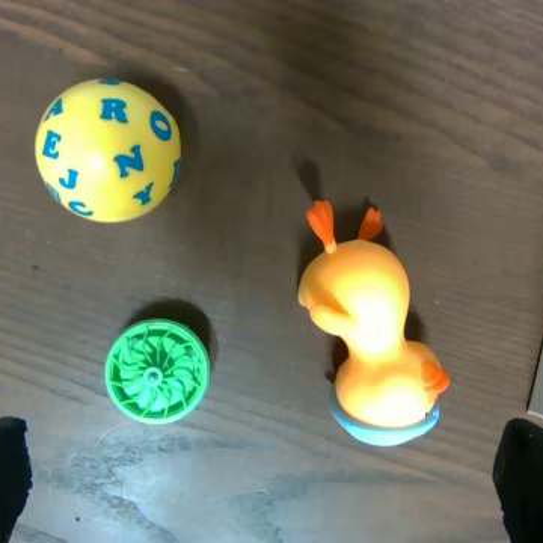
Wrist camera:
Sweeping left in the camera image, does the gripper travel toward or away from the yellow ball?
toward
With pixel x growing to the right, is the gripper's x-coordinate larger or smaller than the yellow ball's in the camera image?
larger
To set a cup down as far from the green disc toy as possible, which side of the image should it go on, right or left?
right
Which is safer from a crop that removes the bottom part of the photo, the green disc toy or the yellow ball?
the yellow ball
